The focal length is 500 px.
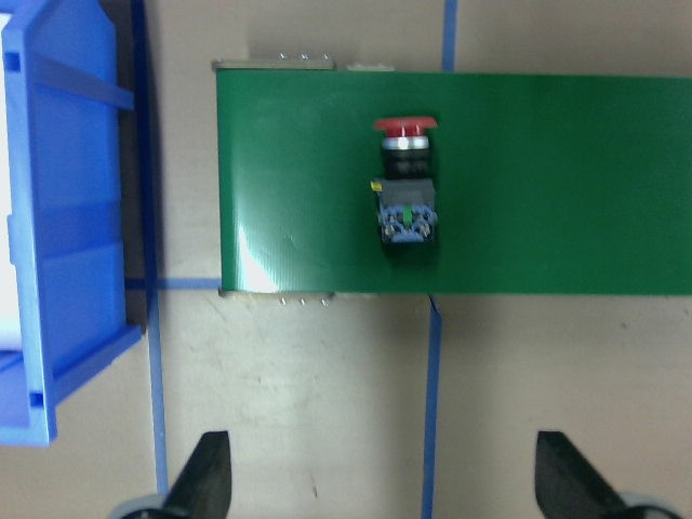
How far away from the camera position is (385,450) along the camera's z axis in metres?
0.448

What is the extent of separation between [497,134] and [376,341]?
0.642ft

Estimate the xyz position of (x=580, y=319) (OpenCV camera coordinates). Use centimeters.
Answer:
(19.7, 4.9, 42.7)

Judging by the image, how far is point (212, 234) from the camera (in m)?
0.415

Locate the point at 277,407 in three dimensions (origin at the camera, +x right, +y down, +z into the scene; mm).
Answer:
(-63, 128, 441)

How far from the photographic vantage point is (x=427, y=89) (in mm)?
329

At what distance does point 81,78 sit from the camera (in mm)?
318

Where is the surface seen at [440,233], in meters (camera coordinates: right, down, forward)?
(0.063, -0.020, 0.346)

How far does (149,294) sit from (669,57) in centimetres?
46.0

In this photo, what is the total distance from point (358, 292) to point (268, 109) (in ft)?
0.450

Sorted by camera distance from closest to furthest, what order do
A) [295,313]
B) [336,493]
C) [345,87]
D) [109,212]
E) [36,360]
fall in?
[36,360] → [345,87] → [109,212] → [295,313] → [336,493]

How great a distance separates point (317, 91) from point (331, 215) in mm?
82

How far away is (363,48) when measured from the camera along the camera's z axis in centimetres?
38.9

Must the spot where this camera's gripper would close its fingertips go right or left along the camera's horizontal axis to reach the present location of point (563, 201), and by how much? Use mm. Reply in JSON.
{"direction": "right", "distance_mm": 134}

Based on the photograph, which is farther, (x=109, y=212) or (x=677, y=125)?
(x=109, y=212)

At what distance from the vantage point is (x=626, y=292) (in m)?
0.350

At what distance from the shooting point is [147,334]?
16.92 inches

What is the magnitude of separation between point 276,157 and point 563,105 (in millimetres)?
194

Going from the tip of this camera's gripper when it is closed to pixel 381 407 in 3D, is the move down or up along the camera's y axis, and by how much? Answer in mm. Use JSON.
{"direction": "down", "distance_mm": 71}

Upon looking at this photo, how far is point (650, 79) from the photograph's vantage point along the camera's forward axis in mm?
328

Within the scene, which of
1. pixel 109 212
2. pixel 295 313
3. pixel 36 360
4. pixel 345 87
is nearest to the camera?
pixel 36 360

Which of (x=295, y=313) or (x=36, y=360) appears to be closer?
(x=36, y=360)

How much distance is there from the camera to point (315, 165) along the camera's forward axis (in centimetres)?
33.9

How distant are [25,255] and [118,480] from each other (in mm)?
270

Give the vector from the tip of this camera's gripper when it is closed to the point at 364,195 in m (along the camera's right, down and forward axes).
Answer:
(-0.001, -0.103, 0.182)

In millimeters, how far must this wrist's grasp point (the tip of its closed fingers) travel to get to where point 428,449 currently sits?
313

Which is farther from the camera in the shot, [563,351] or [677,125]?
[563,351]
